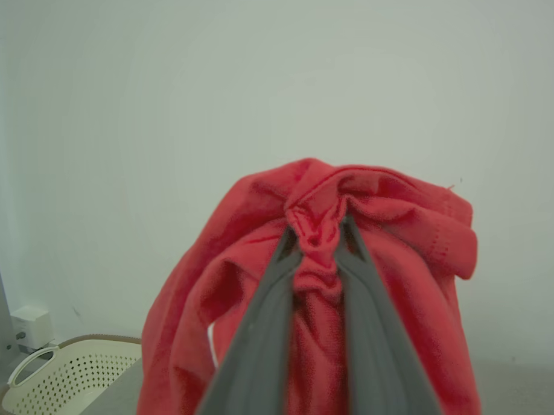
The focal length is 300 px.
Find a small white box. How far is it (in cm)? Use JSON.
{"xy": [31, 325], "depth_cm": 63.3}
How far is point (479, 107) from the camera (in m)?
0.448
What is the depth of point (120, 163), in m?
0.570
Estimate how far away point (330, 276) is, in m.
0.076
